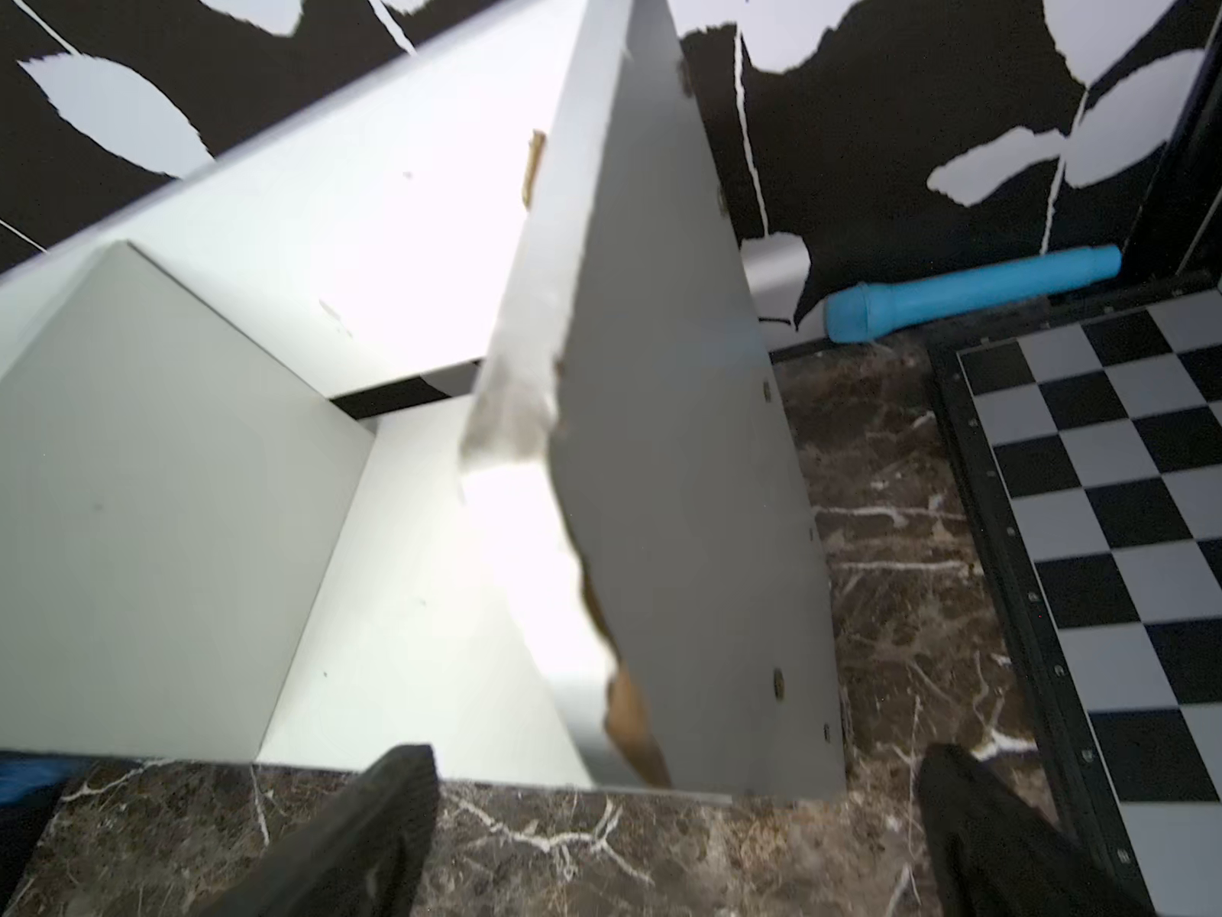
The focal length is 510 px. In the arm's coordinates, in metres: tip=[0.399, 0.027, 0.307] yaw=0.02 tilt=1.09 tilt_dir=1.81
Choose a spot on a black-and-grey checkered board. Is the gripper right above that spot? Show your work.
Black-and-grey checkered board: pixel (1219, 555)
Going straight down, the gripper lands at: (697, 769)
Error right in the picture ≈ 0.215 m
Error up in the picture ≈ 0.113 m
Picture right, in the arm's axes = (cos(yaw), sin(yaw)) = (cos(0.02), sin(0.02)) = (1.000, 0.020)
Picture up, in the arm's axes = (-sin(yaw), cos(yaw)) = (-0.020, 1.000)
Move = error right × picture right + error up × picture up = 0.215 × (1.000, 0.020) + 0.113 × (-0.020, 1.000) = (0.213, 0.117) m
Goal = tip + move = (0.399, 0.027) + (0.213, 0.117) = (0.612, 0.144) m
Length of the move = √(0.213² + 0.117²) = 0.243 m
Lined up (within 0.02 m)? 0.243 ≥ 0.02, so no
